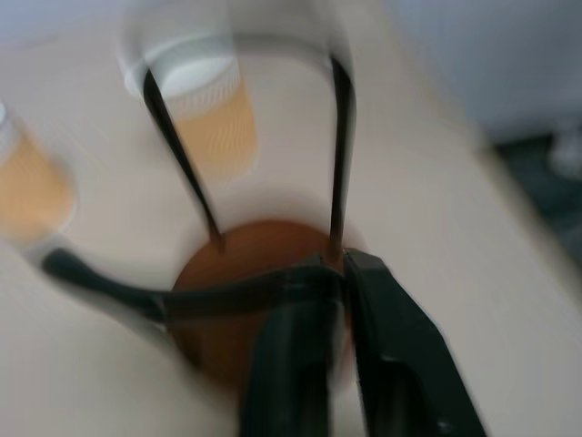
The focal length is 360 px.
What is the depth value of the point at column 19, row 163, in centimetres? 24.3 centimetres
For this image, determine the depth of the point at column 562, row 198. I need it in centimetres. 80.7 centimetres
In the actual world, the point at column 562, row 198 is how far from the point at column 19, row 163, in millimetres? 983 millimetres
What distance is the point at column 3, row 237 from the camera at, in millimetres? 243 millimetres
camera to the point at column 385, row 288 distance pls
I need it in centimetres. 7.5 centimetres
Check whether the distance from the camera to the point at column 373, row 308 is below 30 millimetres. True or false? false
